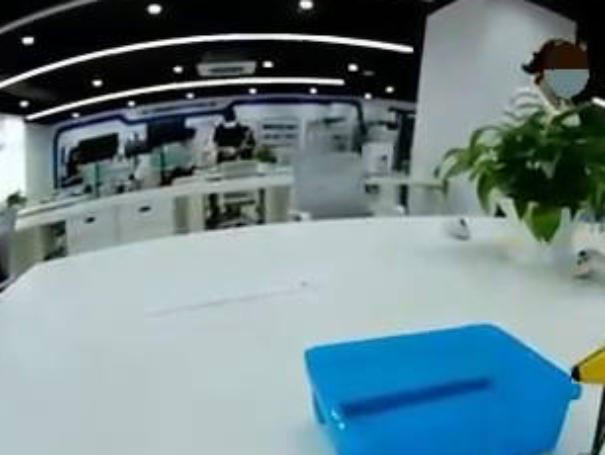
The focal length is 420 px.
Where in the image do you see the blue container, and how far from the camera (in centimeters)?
[433,406], 28.5 centimeters

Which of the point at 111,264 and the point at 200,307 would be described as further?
the point at 111,264

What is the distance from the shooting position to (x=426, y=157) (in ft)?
11.096

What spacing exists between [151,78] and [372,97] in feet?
9.825

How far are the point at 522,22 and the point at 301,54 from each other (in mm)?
2899

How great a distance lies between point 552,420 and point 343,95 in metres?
5.347

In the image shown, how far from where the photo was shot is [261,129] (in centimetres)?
523.3

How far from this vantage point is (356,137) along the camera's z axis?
5125 mm

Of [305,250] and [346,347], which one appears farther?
[305,250]

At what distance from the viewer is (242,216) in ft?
14.940

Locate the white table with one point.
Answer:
(93,426)

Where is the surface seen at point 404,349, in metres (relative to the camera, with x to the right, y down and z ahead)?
(0.078, 0.094, 0.305)

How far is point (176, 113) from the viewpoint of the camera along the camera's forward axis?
5.275 meters

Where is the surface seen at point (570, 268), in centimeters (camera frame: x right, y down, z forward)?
(49.4, 5.8, 66.1)

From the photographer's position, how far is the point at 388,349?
0.303 m

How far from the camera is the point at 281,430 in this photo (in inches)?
11.22

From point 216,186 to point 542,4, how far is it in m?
2.905

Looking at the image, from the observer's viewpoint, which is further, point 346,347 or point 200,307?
point 200,307

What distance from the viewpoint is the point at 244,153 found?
492.3 cm
